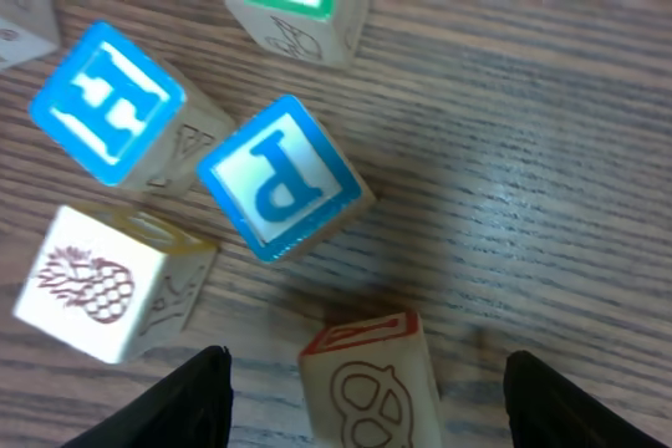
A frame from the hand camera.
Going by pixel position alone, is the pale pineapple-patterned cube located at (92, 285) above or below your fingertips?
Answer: The pale pineapple-patterned cube located at (92, 285) appears above the fingertips in the picture.
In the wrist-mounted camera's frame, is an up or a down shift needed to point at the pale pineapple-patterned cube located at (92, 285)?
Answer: Up, in its own frame.
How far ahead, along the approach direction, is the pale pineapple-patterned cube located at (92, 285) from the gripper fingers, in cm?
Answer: 0.9 cm in the pointing direction.
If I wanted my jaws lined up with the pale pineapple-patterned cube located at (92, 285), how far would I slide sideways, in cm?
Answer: Around 6.9 cm left.
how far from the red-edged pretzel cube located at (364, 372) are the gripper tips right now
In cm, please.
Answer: Estimated at 0.5 cm.
